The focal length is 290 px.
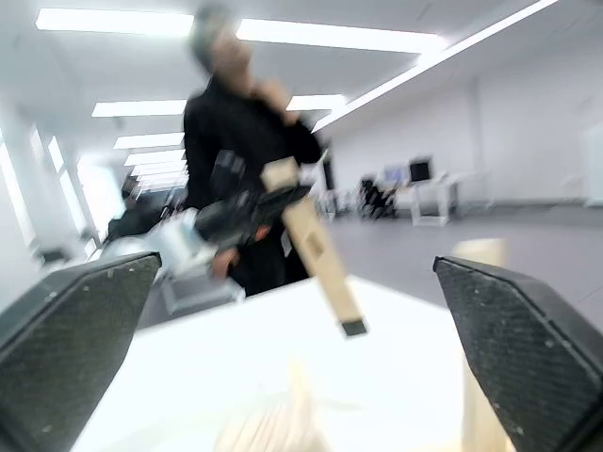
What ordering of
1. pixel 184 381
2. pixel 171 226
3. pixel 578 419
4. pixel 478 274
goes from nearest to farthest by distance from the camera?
1. pixel 578 419
2. pixel 478 274
3. pixel 171 226
4. pixel 184 381

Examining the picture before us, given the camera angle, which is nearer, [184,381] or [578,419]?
[578,419]

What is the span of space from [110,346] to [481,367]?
0.313ft

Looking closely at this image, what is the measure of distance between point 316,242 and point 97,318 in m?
0.298

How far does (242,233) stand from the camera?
0.334m

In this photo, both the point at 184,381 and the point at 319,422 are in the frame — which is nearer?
the point at 319,422

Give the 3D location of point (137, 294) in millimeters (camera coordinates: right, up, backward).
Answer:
(-47, -15, -83)

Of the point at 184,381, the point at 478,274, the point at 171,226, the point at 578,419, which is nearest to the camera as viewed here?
the point at 578,419

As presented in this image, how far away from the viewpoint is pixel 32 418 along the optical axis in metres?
0.051

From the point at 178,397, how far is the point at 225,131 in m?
0.772

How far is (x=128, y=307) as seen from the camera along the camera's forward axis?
0.080 metres

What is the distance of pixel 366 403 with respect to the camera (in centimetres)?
39.7

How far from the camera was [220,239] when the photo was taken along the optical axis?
1.077ft

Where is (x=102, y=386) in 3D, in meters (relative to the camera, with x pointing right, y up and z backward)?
(-0.048, -0.035, -0.069)

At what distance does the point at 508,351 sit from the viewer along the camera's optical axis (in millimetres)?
65

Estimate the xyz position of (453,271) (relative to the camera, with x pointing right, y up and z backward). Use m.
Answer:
(0.046, -0.009, -0.086)

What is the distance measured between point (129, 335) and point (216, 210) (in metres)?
0.256

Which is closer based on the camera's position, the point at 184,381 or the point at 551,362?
the point at 551,362

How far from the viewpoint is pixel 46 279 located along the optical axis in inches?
2.49

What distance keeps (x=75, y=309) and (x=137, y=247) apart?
0.285 meters

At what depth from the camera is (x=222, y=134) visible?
0.934 meters

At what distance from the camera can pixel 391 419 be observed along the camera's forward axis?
365 mm

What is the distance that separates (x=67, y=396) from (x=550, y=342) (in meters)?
0.096
